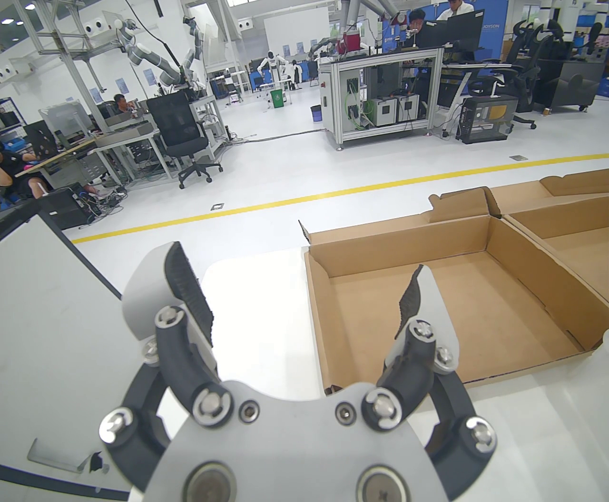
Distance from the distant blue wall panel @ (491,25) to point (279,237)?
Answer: About 6.113 metres
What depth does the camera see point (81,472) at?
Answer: About 0.359 metres
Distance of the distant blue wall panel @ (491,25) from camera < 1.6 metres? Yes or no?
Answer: No
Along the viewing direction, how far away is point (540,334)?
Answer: About 0.264 metres
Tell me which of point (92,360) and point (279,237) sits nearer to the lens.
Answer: Point (92,360)
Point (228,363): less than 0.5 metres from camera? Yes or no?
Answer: Yes
